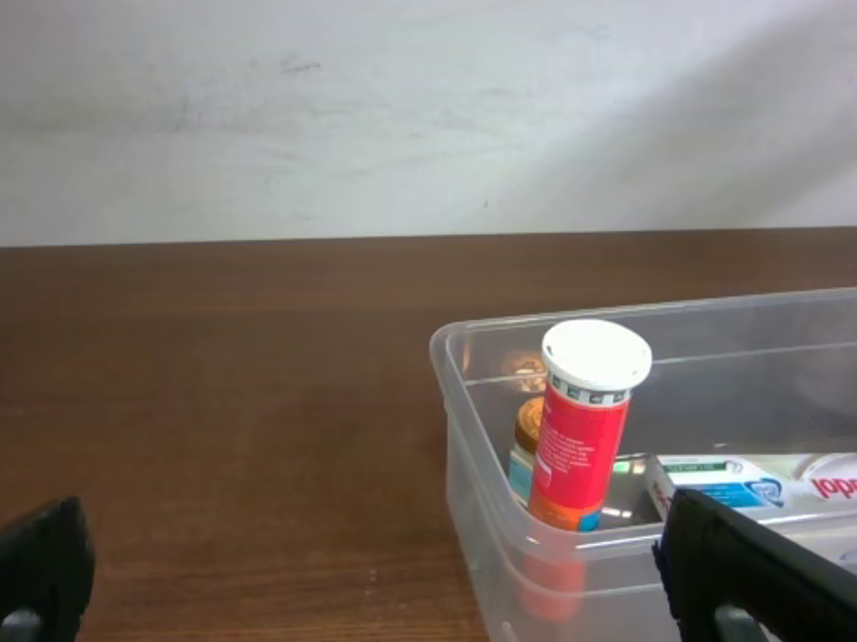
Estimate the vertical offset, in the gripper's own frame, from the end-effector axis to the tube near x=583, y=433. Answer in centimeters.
Move the gripper 4.8 centimeters down.
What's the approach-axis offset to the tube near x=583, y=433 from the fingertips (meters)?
Around 0.087 meters forward.
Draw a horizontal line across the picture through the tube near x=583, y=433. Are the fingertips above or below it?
In the picture, the fingertips are below the tube near x=583, y=433.
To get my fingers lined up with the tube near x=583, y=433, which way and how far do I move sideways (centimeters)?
Should be 6.7 centimeters to the right.
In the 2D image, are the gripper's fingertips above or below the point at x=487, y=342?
In the 2D image, the gripper's fingertips are below the point at x=487, y=342.
